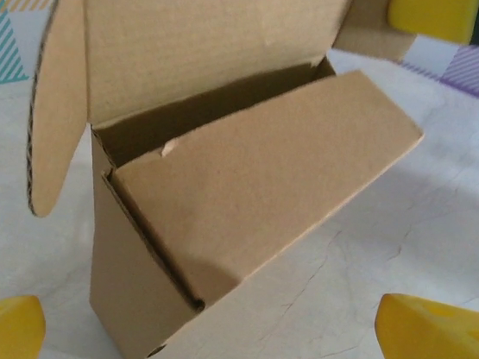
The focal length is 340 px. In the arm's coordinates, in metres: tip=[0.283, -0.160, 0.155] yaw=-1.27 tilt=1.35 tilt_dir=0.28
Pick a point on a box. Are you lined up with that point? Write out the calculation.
Box: at (228, 203)
Going straight down, the gripper lands at: (209, 314)
Error right in the picture ≈ 0.005 m
Error up in the picture ≈ 0.029 m
Picture right, in the arm's axes = (cos(yaw), sin(yaw)) = (cos(-1.27), sin(-1.27)) = (0.296, -0.955)
Picture up, in the arm's axes = (-sin(yaw), cos(yaw)) = (0.955, 0.296)
Move = error right · picture right + error up · picture up = 0.005 · (0.296, -0.955) + 0.029 · (0.955, 0.296) = (0.029, 0.004) m
Target = tip + move = (0.283, -0.160) + (0.029, 0.004) = (0.312, -0.156) m
Distance to move = √(0.029² + 0.004²) = 0.029 m
Lined up (within 0.02 m)? 0.029 ≥ 0.02, so no
